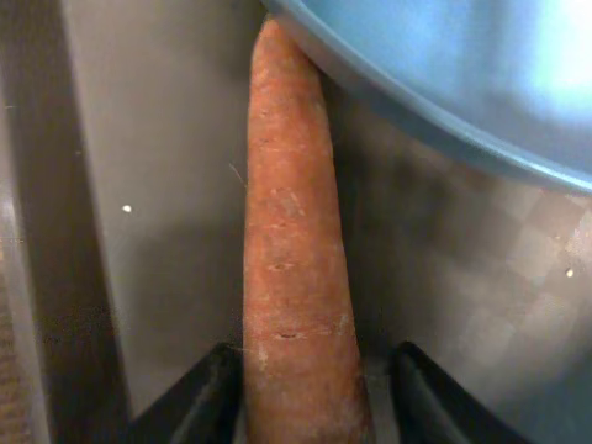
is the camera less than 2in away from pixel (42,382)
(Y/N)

N

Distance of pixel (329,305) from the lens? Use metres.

Somewhere near 0.082m.

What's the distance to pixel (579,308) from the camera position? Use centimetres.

Depth: 10.3cm.

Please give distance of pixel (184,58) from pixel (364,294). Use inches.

roughly 3.1in

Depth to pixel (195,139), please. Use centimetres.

Depth: 10.7cm.

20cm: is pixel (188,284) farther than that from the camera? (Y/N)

N

